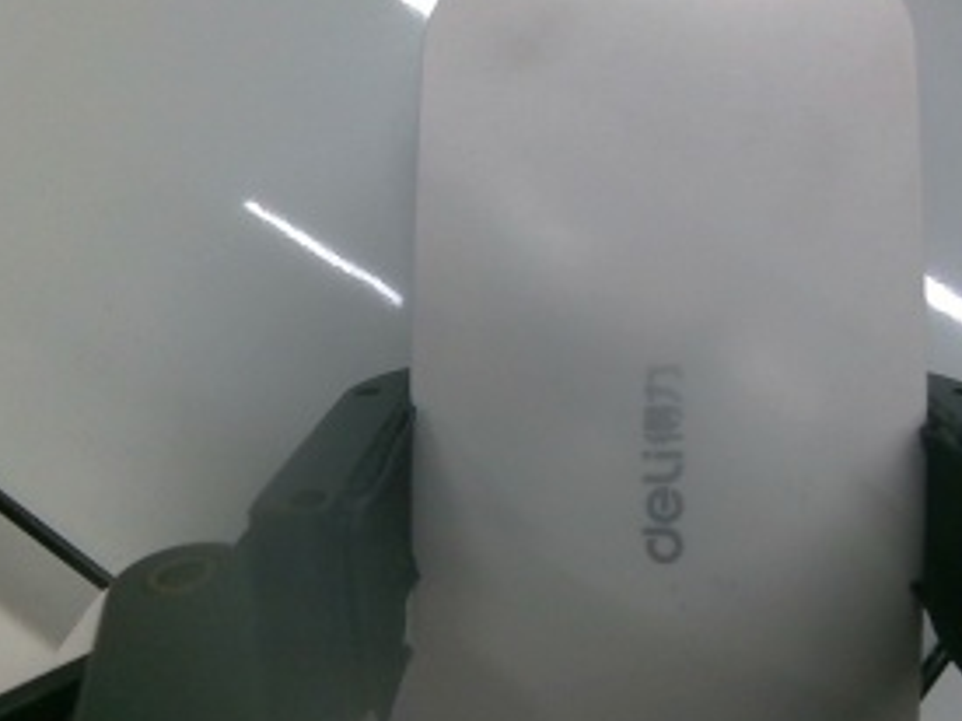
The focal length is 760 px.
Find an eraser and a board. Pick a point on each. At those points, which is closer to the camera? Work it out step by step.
Eraser: pixel (669, 358), depth: about 8.8 cm
Board: pixel (110, 180), depth: about 12.3 cm
Compare the depths: 8.8 < 12.3
Closer: eraser
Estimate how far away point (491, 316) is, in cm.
8.9
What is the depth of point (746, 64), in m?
0.092
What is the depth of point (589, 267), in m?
0.089
